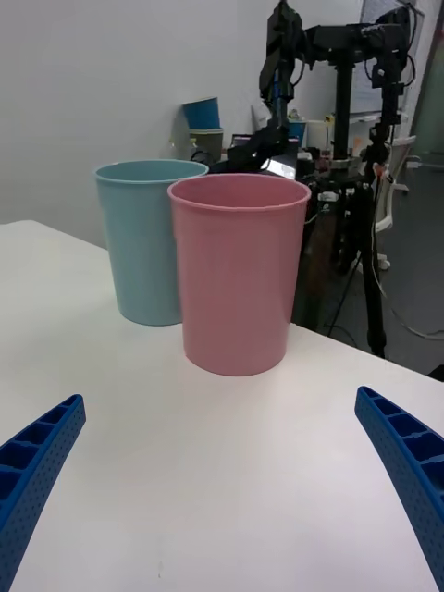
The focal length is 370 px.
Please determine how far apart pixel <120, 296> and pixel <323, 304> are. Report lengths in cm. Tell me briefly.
Estimated: 54.3 cm.
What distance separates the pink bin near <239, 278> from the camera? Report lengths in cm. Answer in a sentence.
That's 39.4 cm.
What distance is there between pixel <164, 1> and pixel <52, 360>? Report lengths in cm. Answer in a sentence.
I get 190.9 cm.
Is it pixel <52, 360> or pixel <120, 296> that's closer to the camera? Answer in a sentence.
That's pixel <52, 360>.
